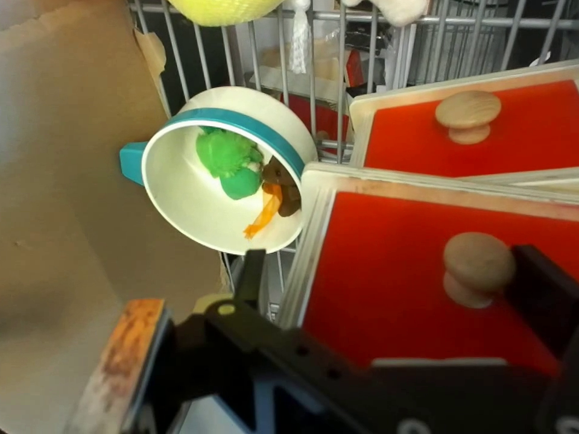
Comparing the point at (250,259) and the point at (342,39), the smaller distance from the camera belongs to the point at (250,259).
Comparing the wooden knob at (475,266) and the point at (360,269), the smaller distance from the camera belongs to the wooden knob at (475,266).
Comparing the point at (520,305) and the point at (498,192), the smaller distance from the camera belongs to the point at (520,305).
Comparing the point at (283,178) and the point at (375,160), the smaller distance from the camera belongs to the point at (375,160).
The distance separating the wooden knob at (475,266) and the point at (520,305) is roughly 21mm.
